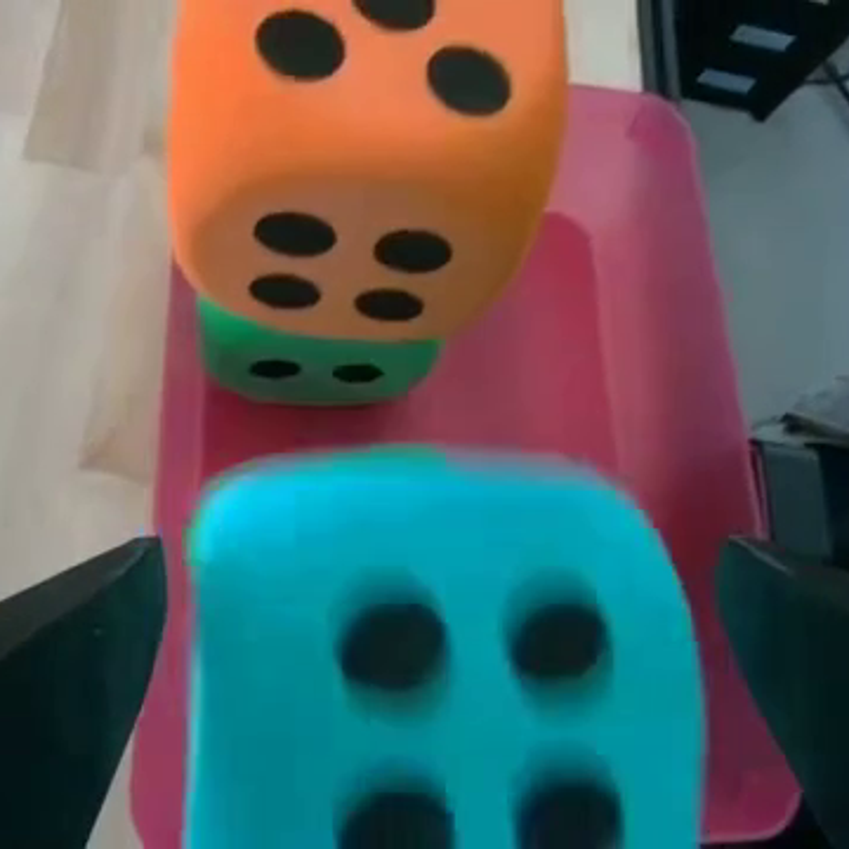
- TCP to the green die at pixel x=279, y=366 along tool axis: 14.3 centimeters.
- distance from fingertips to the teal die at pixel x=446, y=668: 1.6 centimeters.
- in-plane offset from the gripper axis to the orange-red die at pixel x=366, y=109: Left by 1.2 centimeters / up by 6.3 centimeters.
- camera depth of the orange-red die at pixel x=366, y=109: 14.0 centimeters.
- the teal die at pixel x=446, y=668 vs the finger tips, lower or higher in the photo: Lower.
